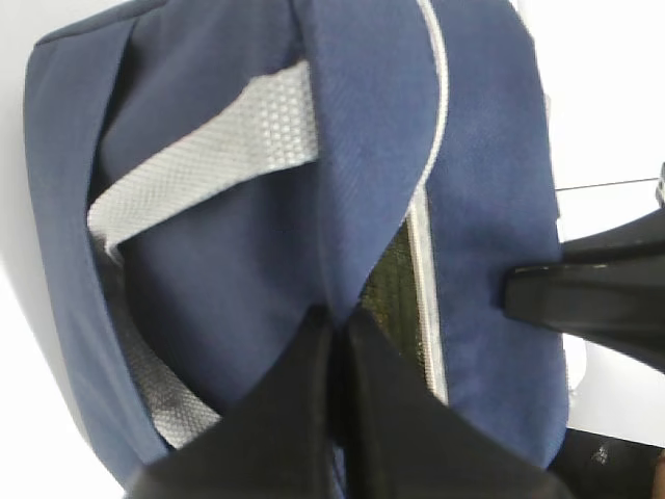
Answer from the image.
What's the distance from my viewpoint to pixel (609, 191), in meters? Pixel (609, 191) sits about 0.593 meters away.
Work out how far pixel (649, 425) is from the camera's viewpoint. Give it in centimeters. That's 67.8 centimeters.
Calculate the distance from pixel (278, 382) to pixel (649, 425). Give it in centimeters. roughly 76.8 centimeters
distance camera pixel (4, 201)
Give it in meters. That's 0.243 meters.
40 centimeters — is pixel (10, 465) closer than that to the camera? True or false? True.
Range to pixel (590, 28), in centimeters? Approximately 55.6 centimeters.
